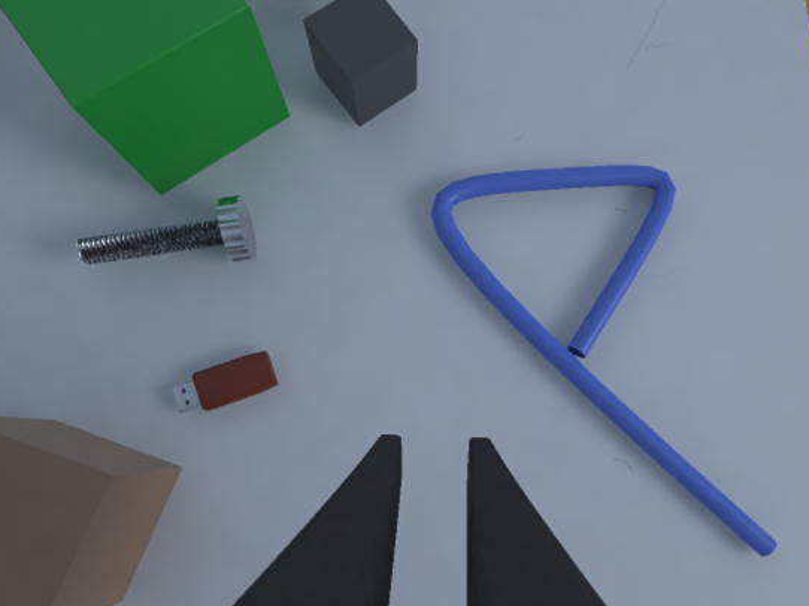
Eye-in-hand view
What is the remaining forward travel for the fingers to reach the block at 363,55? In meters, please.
0.111 meters
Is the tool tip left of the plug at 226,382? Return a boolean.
False
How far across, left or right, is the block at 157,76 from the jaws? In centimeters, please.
7.0 centimeters to the left
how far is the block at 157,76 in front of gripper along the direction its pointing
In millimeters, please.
78 millimeters
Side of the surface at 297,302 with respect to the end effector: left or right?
Left
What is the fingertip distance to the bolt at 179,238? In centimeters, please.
11.0 centimeters
